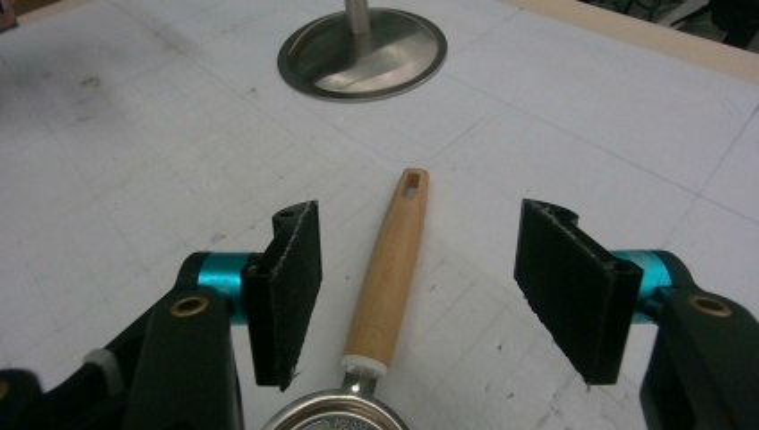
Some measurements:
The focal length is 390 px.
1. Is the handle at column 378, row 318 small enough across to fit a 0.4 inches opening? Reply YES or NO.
NO
